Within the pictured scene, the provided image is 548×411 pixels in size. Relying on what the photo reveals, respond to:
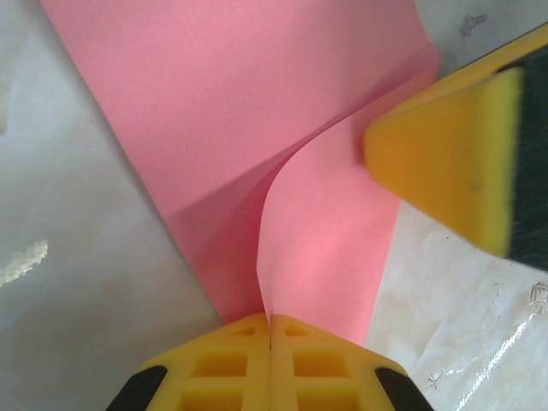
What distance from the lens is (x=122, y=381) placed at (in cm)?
8.2

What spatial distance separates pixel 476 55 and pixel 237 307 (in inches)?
4.55

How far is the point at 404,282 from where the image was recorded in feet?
0.37

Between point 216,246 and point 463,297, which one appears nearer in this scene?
point 216,246

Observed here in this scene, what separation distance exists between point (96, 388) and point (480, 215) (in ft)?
0.30

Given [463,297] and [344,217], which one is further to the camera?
[463,297]

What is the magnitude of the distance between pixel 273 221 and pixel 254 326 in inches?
1.09

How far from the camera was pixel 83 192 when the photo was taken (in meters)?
0.07

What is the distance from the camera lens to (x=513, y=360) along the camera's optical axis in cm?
14.0

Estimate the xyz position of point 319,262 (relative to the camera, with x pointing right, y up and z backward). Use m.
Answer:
(0.015, -0.016, -0.098)

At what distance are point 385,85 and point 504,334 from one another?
113 millimetres

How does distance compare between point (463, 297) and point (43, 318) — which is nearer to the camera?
point (43, 318)

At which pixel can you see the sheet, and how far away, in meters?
[241,120], 0.086 meters

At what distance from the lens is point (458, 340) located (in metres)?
0.13

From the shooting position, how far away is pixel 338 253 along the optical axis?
101mm

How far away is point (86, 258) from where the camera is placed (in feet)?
0.25

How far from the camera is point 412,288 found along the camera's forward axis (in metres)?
0.12

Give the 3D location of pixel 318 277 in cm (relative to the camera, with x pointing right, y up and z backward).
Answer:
(1.5, -2.0, -9.9)
